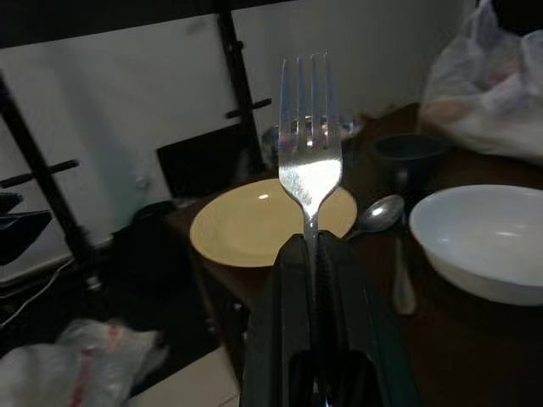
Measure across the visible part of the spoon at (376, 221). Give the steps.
Real size ≈ 2.9 cm
Opposite edges: (365, 210), (384, 229)
Size in pixels = sqrt((384 - 365)^2 + (229 - 210)^2) = 27 px
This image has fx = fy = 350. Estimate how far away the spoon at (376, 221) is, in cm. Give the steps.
Depth = focal length * real size / size in pixels = 350 * 2.9 / 27 = 37.6 cm
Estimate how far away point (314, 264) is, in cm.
10.0
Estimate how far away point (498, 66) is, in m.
0.534
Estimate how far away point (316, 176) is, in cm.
12.1
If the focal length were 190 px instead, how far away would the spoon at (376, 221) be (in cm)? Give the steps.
Depth = focal length * real size / size in pixels = 190 * 2.9 / 27 = 20.4 cm
